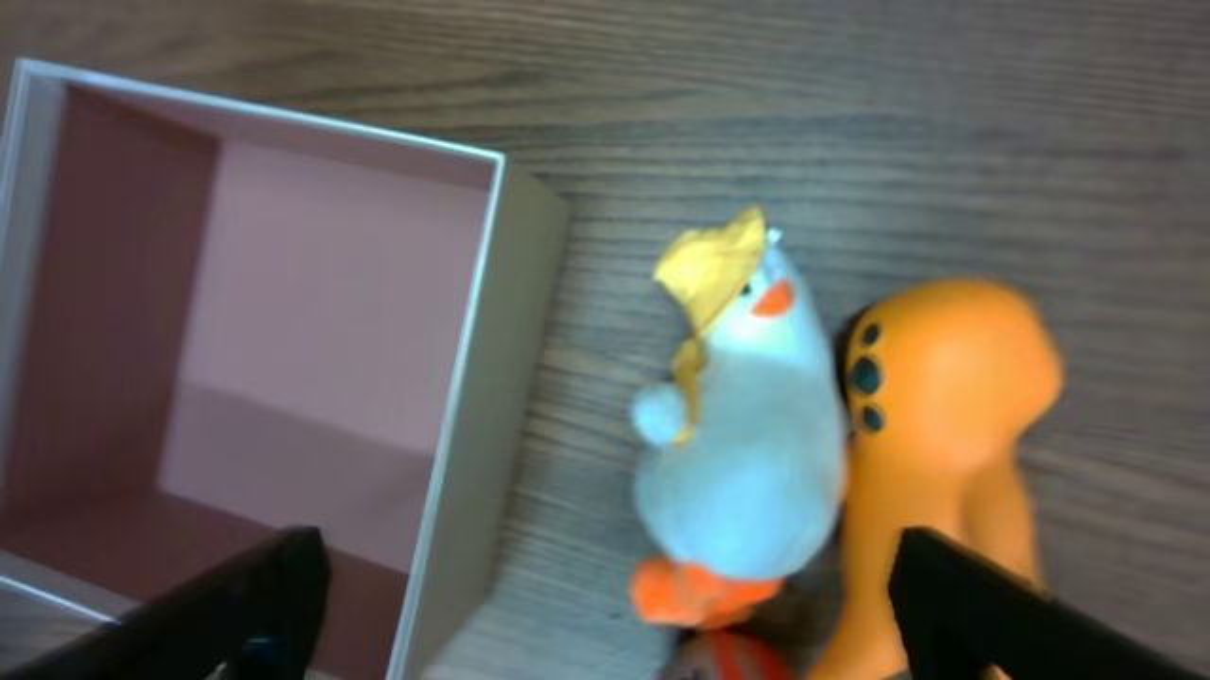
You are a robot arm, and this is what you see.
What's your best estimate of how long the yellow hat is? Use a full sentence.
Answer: In real life, the yellow hat is about 4.4cm long.
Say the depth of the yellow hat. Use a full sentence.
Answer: Along the camera's viewing axis, the yellow hat is 22.1cm out.
